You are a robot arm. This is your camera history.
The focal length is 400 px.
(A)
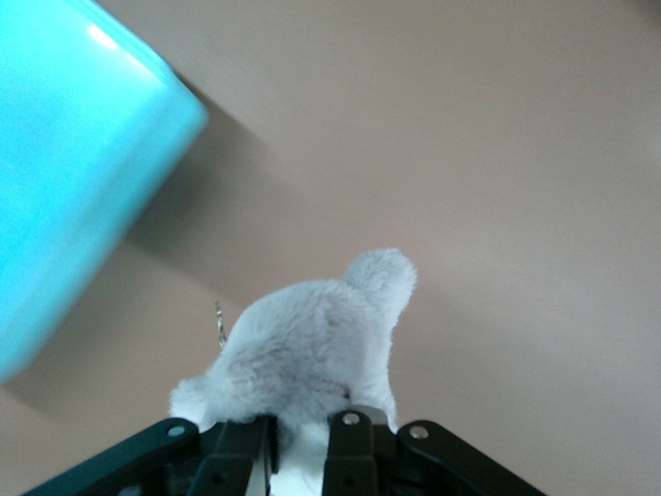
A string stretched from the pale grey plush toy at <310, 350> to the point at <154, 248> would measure 27.4 cm.
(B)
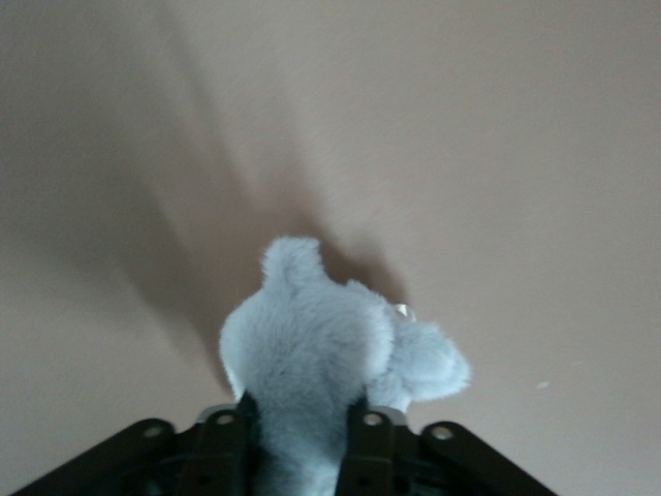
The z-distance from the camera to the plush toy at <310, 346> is 13.5 cm.
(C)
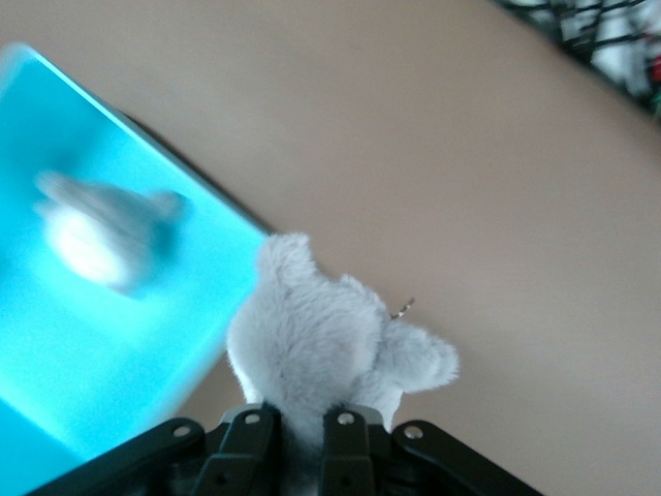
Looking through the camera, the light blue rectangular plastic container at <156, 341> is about 39.8 cm away.
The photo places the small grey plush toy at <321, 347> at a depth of 13.2 cm.
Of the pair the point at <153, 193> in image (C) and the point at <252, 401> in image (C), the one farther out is the point at <153, 193> in image (C).
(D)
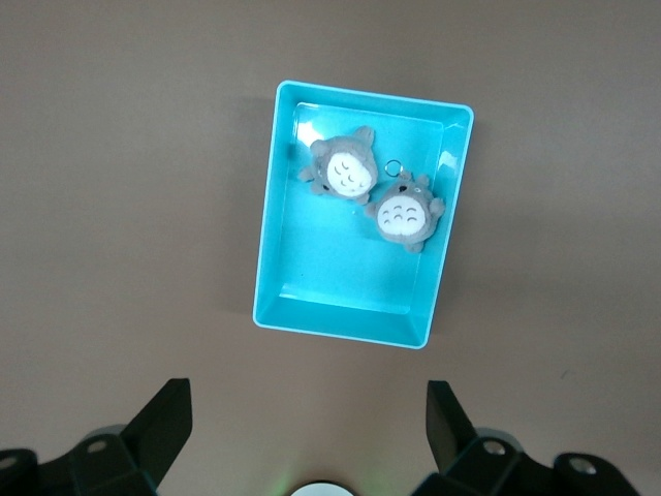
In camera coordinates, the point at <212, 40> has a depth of 57.0 cm.
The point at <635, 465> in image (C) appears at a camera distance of 40.6 cm.
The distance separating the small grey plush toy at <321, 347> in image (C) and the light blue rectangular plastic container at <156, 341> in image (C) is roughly 32.2 cm.
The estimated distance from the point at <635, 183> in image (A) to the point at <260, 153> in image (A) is 32.7 cm.
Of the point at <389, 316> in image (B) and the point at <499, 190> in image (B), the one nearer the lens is the point at <389, 316> in image (B).
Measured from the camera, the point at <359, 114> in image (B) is 15.9 cm away.
